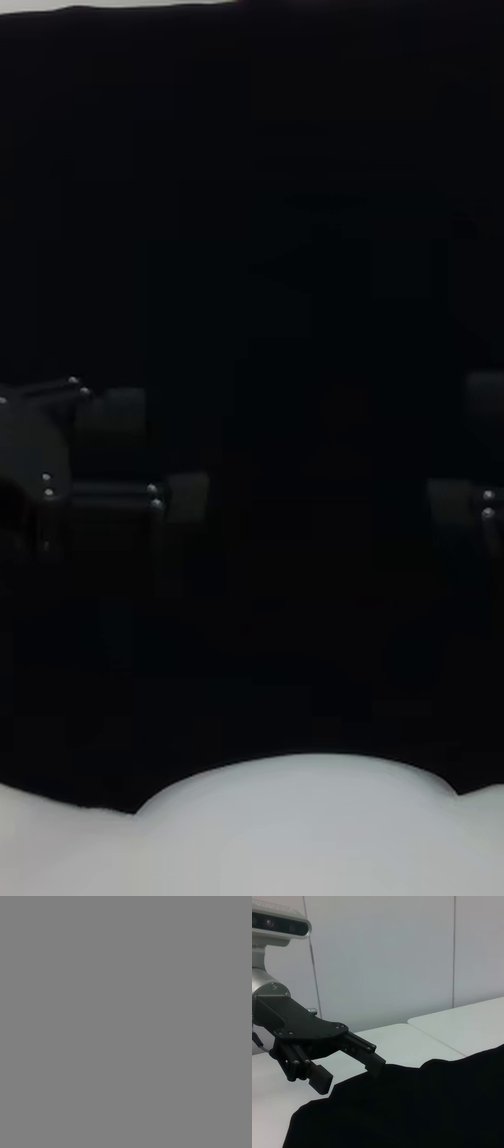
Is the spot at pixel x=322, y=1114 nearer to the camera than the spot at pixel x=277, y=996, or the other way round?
the spot at pixel x=277, y=996
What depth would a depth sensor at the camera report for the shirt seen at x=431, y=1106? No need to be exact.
About 492 mm.
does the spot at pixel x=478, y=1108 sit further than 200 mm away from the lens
yes
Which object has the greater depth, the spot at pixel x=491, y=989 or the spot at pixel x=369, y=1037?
It's the spot at pixel x=491, y=989.
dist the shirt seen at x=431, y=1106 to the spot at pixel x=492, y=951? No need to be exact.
Roughly 638 mm.
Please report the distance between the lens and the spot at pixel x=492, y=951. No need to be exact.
The camera is 967 mm from the spot at pixel x=492, y=951.
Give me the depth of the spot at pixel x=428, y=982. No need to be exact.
The camera is 928 mm from the spot at pixel x=428, y=982.
